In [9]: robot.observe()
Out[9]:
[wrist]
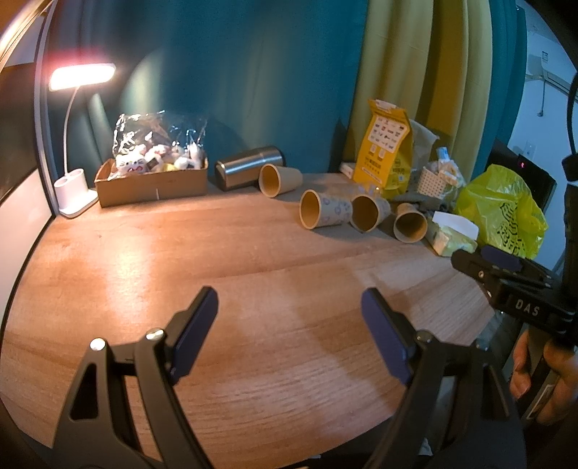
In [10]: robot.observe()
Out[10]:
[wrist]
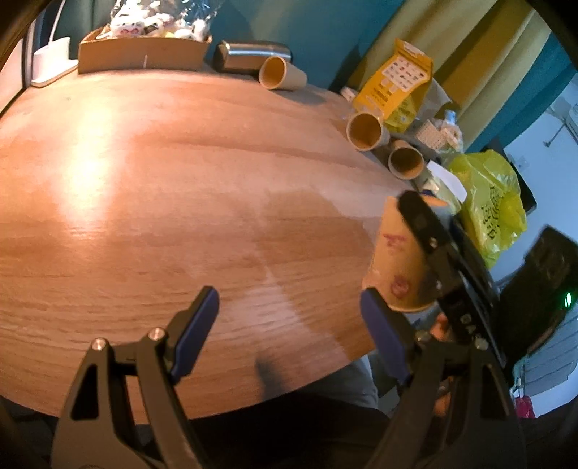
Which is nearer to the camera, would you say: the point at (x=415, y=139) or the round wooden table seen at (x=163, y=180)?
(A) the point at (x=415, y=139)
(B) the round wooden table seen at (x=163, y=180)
B
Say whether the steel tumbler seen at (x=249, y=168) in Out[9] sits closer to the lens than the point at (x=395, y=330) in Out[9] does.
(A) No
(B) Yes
A
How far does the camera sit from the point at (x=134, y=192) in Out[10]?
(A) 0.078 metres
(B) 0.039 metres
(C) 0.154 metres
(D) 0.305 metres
C
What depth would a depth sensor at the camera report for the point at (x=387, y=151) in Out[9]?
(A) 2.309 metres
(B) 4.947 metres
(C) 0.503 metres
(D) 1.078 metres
C
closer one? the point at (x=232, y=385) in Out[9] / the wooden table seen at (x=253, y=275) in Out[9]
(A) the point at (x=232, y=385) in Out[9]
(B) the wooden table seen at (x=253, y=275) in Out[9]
A
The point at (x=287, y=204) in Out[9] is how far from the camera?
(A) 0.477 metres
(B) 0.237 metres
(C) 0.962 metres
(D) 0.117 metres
A
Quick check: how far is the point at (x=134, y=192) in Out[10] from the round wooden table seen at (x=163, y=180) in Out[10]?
0.029 metres
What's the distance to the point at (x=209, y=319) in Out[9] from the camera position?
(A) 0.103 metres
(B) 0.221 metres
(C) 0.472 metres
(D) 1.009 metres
A
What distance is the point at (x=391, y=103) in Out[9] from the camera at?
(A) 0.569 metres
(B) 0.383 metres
A
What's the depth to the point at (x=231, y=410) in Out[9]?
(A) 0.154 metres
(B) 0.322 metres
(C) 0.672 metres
A
